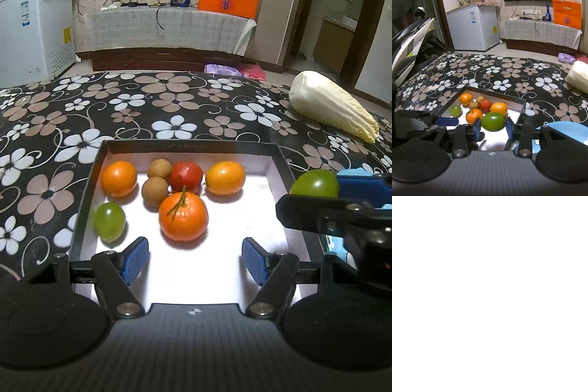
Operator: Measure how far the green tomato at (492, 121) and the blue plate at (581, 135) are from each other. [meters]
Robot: around 0.19 m
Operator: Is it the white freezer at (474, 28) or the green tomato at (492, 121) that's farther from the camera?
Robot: the white freezer
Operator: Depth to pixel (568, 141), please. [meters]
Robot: around 0.06 m
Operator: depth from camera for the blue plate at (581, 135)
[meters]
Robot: around 0.16 m
